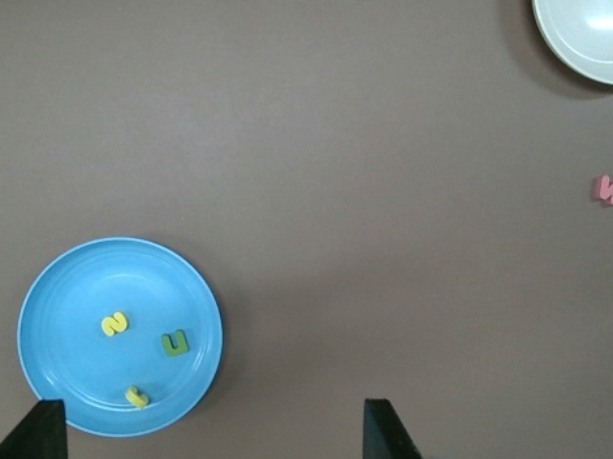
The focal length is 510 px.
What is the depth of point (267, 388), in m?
0.523
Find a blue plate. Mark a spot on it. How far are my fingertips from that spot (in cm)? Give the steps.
Where the fingertips would meet: at (217, 409), depth ≈ 16.4 cm
Blue plate: at (81, 366), depth ≈ 50.8 cm
Ahead = object depth − fingertip depth = 50.8 − 16.4 = 34.4 cm
Right of the fingertips ≈ -15.9 cm
Down from the fingertips ≈ 8.6 cm
Straight-line distance = √(ahead² + right² + down²) = √(34.4² + (-15.9)² + 8.6²) = 38.9 cm
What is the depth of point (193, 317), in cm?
51.1
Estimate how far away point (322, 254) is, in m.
0.520
